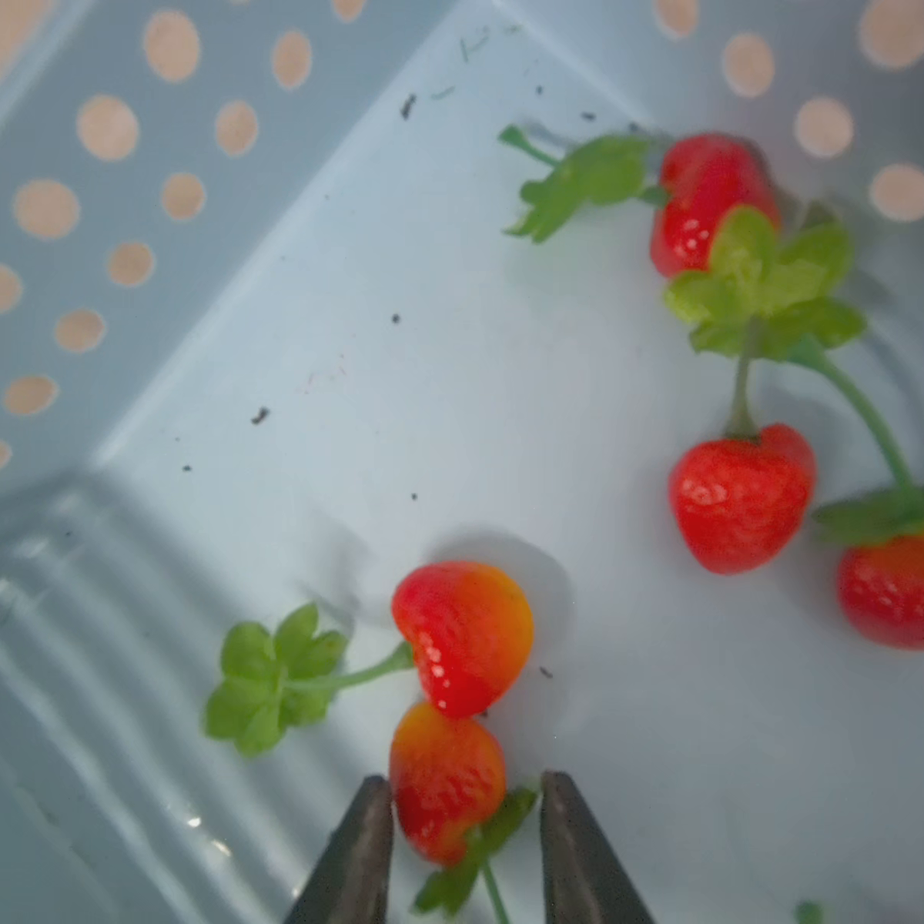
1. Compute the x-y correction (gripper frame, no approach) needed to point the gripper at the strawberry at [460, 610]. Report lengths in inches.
0.1 in left, then 1.1 in up.
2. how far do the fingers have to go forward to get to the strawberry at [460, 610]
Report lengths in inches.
0.4 in forward.
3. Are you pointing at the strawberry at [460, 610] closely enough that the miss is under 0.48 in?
no
